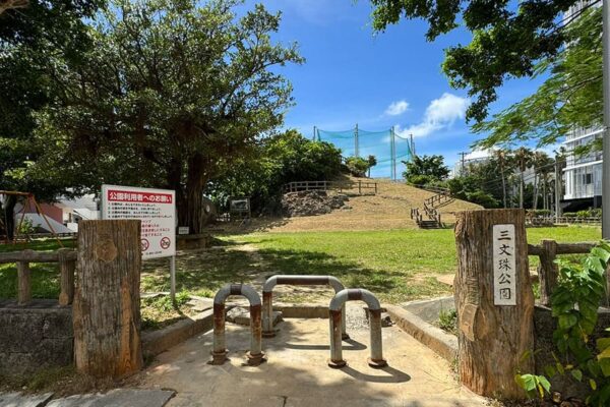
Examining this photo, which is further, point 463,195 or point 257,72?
point 463,195

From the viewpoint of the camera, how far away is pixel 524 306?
2848 millimetres

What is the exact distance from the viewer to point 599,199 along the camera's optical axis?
3800 cm

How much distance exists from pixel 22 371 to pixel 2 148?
1822 centimetres

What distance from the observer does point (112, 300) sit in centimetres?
321

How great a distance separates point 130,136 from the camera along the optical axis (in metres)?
12.0

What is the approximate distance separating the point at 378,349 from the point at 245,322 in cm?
191

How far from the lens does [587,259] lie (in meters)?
2.64

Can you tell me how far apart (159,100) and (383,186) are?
117ft

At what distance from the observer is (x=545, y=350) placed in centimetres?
290

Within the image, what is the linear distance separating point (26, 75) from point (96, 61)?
2.83 m

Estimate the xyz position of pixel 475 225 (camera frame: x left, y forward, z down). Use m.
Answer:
(-1.26, 2.93, 0.16)

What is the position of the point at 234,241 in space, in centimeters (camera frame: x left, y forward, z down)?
(317, 1772, 171)

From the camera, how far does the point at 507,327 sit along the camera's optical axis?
2.84 m

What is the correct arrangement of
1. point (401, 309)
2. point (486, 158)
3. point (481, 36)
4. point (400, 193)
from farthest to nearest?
1. point (486, 158)
2. point (400, 193)
3. point (481, 36)
4. point (401, 309)

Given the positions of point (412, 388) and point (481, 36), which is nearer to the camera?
point (412, 388)

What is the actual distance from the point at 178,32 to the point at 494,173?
53393mm

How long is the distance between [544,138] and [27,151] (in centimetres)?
1465

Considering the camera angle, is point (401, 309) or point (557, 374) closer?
point (557, 374)

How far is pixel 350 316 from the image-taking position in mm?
4992

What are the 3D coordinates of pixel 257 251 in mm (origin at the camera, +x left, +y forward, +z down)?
(1483, 12406, 1515)

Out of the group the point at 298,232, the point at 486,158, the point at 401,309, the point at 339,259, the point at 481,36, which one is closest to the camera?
the point at 401,309

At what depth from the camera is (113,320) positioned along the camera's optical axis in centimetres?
322
